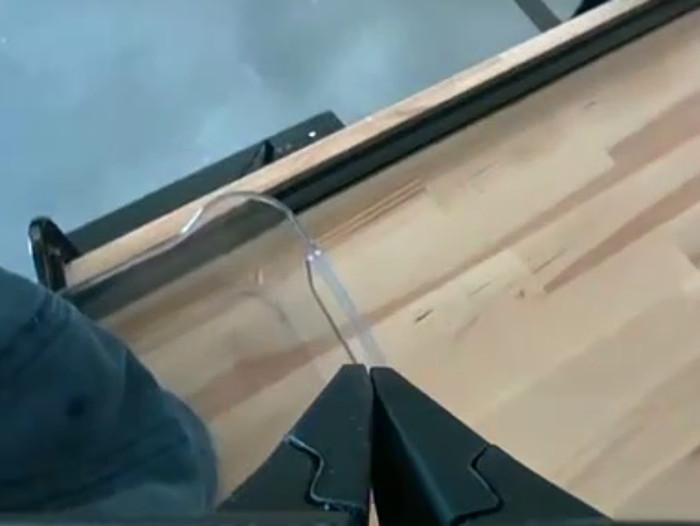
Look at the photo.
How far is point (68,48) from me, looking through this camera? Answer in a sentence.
Point (68,48) lies at roughly 152.6 centimeters from the camera.
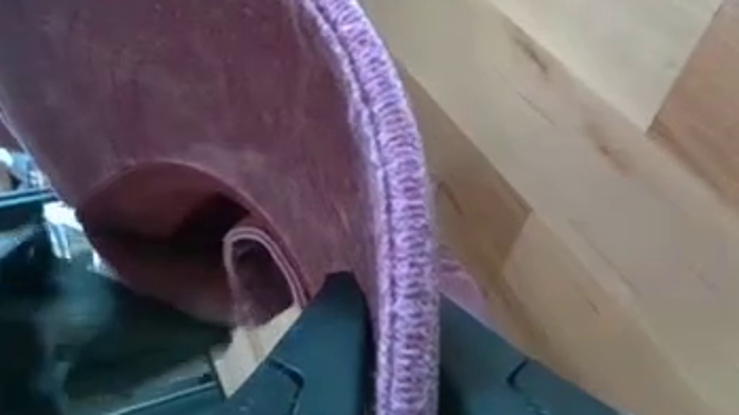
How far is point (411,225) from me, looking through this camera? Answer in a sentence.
Point (411,225) lies at roughly 7.8 centimeters from the camera.
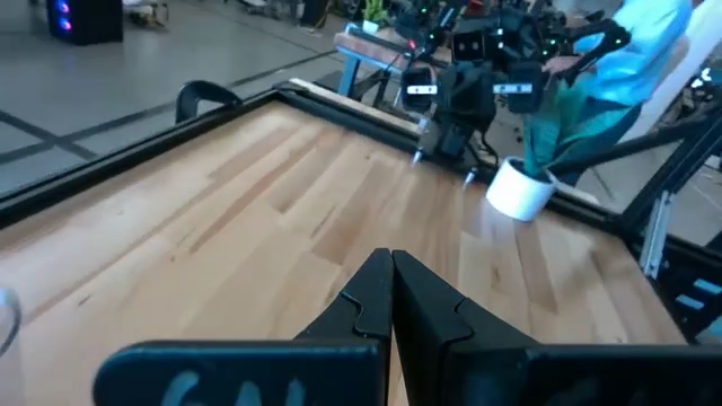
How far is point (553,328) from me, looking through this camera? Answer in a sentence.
Point (553,328) lies at roughly 42.3 centimeters from the camera.
